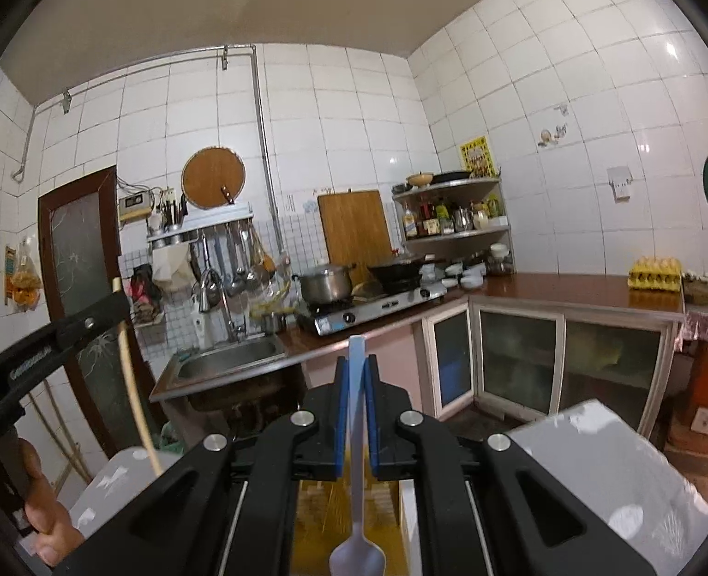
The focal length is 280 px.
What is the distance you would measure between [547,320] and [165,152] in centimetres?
212.4

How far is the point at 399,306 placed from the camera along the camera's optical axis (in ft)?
4.279

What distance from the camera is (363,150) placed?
5.819 feet

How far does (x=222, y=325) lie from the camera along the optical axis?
1.418 metres

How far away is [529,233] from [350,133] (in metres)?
1.346

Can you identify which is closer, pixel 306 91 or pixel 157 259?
pixel 157 259

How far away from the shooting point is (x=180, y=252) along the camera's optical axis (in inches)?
47.42

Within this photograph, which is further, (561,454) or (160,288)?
(160,288)

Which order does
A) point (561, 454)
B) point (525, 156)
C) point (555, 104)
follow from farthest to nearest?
point (525, 156)
point (555, 104)
point (561, 454)

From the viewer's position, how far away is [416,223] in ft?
6.051

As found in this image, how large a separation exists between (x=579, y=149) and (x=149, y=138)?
95.68 inches

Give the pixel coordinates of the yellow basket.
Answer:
[320,544]

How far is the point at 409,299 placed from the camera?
4.380ft

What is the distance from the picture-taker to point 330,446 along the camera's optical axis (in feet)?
0.228

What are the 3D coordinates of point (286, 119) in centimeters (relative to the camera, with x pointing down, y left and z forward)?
(-106.0, 42.3, 153.0)

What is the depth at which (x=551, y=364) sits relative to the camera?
1.026 m

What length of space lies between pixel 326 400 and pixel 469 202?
1.996m

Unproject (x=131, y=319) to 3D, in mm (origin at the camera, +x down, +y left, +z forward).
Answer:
(171, 1223, 1207)
